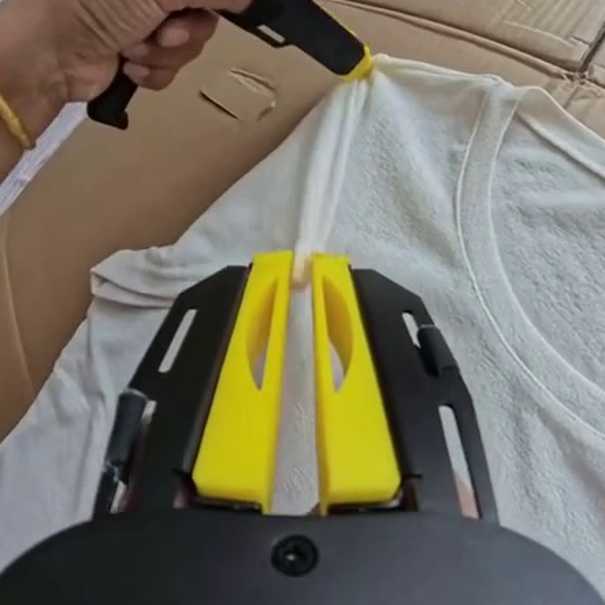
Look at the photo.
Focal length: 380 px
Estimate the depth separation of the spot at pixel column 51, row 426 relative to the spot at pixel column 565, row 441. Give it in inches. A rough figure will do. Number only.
6
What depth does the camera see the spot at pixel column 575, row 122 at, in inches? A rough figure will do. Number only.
9
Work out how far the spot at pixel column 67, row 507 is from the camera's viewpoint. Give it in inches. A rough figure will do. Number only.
12
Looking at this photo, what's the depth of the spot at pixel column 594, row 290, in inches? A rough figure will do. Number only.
8
